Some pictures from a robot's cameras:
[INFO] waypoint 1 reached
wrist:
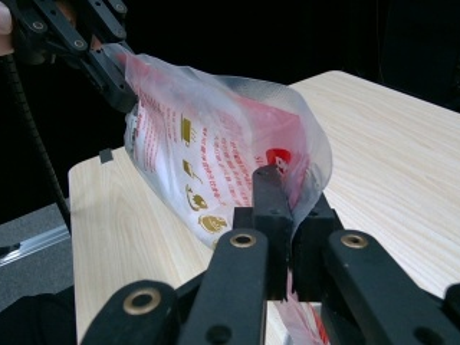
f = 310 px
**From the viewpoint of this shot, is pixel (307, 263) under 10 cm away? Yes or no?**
Yes

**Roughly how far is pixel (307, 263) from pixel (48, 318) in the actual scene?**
44.3 cm

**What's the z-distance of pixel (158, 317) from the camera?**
5.3 cm

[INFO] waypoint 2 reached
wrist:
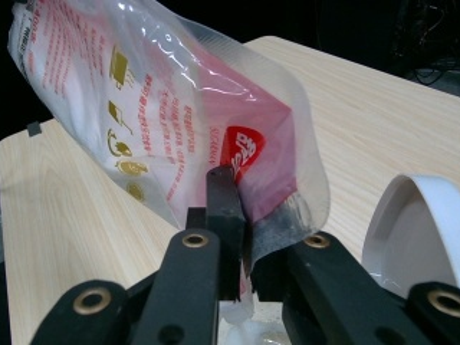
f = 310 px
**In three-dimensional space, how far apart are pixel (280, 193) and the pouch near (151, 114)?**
7.4 cm

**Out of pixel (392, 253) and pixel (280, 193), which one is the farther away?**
Pixel (392, 253)

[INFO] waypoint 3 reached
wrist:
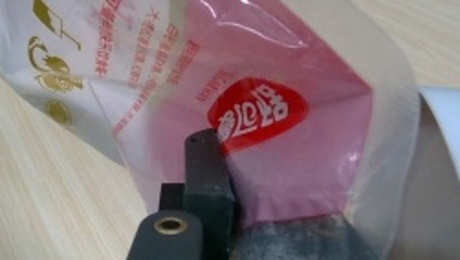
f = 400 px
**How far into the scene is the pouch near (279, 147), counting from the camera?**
8.8 cm

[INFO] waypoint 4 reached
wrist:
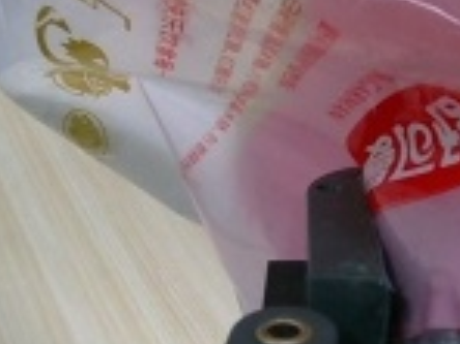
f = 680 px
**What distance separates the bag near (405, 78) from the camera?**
9.1 cm

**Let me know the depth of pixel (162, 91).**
15.3 cm

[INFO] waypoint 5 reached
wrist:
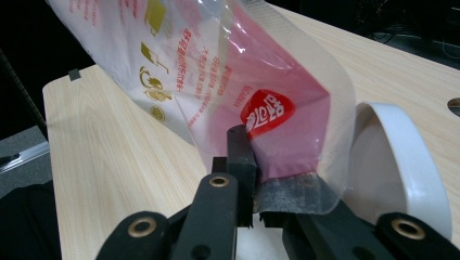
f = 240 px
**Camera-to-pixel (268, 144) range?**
8.2 cm

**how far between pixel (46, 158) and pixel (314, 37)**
130.1 cm

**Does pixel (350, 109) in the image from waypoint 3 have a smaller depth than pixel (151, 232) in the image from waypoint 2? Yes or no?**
Yes

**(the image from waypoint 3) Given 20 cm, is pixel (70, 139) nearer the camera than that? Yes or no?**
No

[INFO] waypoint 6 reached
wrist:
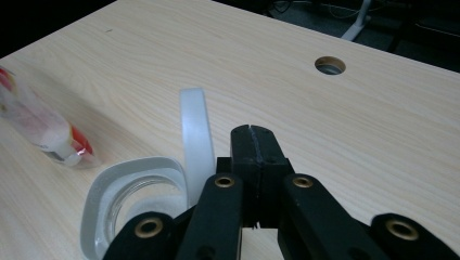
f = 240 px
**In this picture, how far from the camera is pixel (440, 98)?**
33.6 cm

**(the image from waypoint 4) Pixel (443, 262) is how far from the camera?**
7.8 cm

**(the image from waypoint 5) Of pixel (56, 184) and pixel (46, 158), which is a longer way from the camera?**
Pixel (46, 158)

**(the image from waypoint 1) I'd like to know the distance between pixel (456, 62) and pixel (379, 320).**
166.6 cm

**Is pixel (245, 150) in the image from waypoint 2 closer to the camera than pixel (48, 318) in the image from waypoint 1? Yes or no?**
Yes

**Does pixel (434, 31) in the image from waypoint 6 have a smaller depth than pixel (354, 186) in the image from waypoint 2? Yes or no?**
No

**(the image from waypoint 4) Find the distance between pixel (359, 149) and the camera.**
10.5 cm

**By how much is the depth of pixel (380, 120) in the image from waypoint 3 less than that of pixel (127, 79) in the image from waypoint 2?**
5.1 cm

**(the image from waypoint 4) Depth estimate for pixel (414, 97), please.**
9.0 cm

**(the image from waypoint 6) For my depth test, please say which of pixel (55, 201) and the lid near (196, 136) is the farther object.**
Pixel (55, 201)

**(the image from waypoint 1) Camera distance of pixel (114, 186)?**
49.4 cm

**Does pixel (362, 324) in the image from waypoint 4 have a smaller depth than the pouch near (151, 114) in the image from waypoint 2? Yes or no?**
Yes

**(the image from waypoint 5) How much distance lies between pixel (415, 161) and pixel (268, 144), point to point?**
5.0 cm

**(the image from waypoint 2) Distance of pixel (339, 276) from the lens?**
6.4 cm

